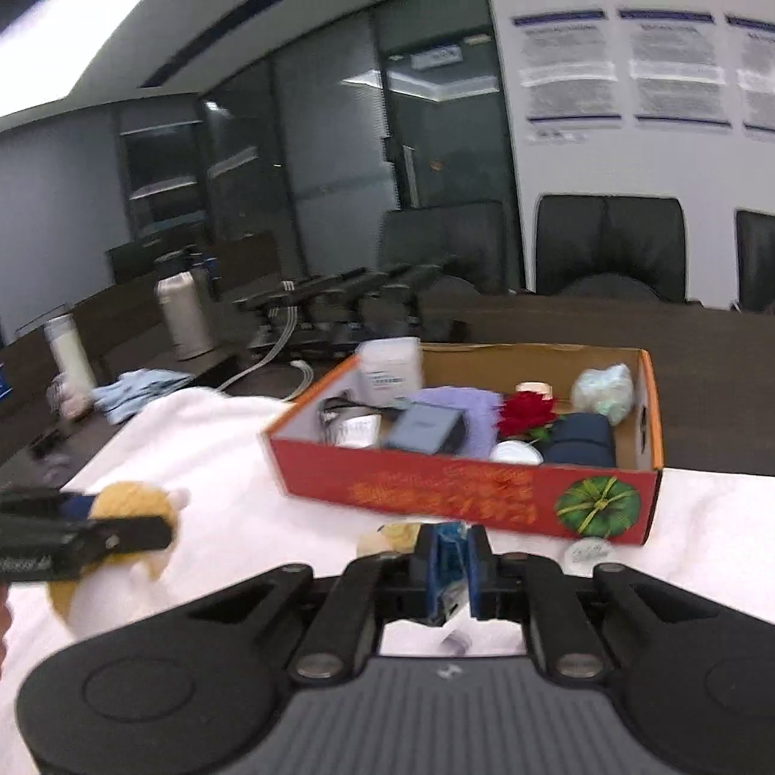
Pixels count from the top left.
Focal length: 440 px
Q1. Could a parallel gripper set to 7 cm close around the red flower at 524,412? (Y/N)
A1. Y

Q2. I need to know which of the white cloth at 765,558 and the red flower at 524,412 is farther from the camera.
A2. the red flower

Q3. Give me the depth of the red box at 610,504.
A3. 27.9 cm

